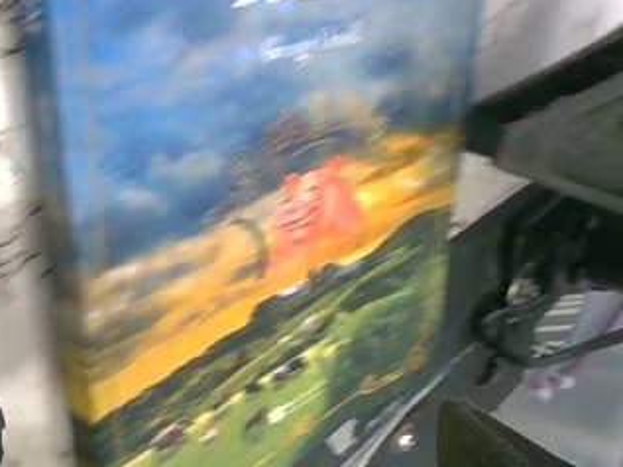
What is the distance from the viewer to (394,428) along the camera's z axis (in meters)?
0.306

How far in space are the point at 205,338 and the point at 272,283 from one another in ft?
0.082

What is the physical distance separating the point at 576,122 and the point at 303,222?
0.085m

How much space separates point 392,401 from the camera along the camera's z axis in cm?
30.2

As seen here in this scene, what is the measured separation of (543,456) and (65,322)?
93mm

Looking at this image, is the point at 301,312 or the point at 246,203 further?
the point at 301,312

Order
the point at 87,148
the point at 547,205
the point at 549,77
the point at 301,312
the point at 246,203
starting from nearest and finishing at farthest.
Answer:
the point at 87,148 < the point at 246,203 < the point at 301,312 < the point at 549,77 < the point at 547,205

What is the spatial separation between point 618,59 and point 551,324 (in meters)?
0.193

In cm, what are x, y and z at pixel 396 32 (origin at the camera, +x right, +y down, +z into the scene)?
(2.2, -5.2, 21.1)

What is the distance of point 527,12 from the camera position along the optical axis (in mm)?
300

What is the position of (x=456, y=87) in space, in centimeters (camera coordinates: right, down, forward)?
(4.4, -4.4, 24.6)

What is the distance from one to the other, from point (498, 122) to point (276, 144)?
0.112 metres

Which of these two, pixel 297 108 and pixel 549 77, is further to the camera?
pixel 549 77

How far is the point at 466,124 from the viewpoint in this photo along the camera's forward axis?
266 mm

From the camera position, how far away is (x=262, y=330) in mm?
199

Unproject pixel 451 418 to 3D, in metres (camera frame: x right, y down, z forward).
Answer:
(0.025, 0.034, 0.138)

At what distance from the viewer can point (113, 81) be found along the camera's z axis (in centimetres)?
14.0

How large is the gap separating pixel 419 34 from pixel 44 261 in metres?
0.124

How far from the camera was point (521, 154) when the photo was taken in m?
0.227

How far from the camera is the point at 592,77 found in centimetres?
27.3

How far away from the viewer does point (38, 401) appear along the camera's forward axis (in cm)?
15.6

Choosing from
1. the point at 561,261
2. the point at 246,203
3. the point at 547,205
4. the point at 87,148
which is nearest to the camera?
the point at 87,148
